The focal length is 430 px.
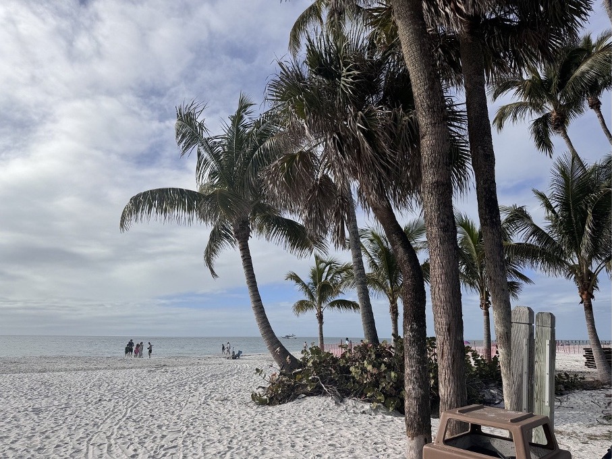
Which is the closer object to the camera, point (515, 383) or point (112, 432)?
point (515, 383)

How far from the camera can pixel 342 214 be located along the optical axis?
851 cm

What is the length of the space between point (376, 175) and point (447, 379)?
287 cm

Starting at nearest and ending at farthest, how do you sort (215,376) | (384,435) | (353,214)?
(384,435) < (353,214) < (215,376)

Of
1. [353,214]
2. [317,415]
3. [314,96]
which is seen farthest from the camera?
[353,214]

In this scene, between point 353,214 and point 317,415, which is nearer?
point 317,415

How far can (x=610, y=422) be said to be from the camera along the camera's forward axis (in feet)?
27.3

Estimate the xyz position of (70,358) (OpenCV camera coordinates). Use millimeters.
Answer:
(-18348, 10009, 33671)

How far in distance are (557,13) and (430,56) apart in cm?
249

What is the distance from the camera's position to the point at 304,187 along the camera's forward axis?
741 centimetres

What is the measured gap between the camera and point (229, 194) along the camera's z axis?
42.9 ft

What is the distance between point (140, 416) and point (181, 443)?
2.62 m

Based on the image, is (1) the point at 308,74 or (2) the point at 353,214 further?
(2) the point at 353,214

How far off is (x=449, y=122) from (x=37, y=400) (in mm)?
12227

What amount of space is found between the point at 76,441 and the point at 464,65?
9075 millimetres

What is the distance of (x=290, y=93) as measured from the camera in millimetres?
6430

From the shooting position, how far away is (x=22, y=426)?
860cm

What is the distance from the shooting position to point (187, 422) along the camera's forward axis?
9002 mm

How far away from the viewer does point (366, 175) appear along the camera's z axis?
6.34 metres

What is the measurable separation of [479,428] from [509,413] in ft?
2.27

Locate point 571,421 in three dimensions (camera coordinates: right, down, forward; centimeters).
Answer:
(514, 371, 836)

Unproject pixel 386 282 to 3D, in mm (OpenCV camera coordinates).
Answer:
(3724, 2434, 19873)

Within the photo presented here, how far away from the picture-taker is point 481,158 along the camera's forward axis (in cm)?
624
